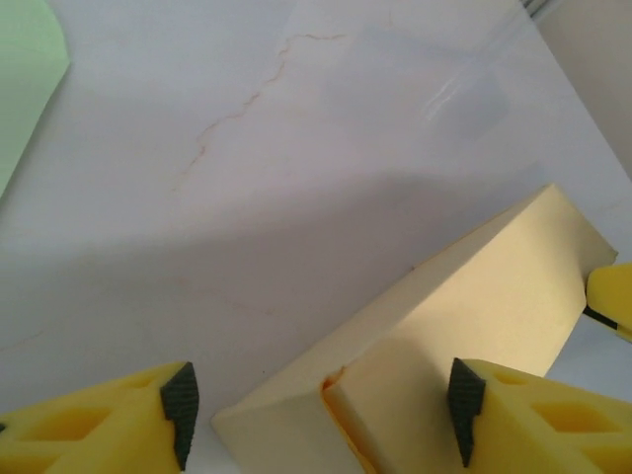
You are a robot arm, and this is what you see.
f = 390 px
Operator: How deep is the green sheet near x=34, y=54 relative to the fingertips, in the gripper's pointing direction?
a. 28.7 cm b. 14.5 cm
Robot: b
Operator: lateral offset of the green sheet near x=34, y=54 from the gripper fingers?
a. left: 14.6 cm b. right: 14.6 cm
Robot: a
